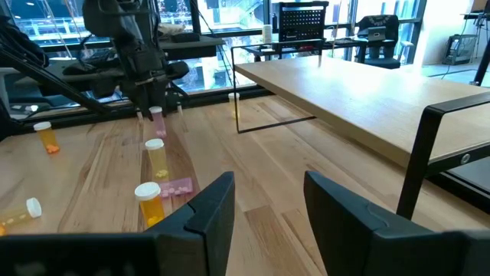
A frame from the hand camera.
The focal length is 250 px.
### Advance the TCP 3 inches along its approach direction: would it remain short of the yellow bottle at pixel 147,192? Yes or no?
yes

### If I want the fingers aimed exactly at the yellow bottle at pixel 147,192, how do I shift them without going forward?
4.9 inches to the left and 3.8 inches down

